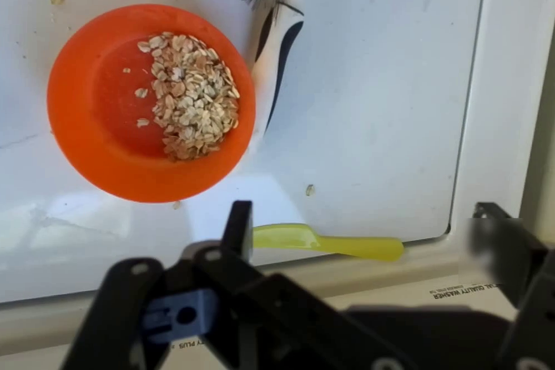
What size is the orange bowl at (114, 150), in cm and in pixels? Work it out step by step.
Actual size ~ 12.0 cm
Opposite edges: (48, 103), (255, 103)
Size in pixels = 255 - 48 = 207 px
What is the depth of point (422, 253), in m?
0.415
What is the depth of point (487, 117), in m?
0.392
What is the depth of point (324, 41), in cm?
31.7
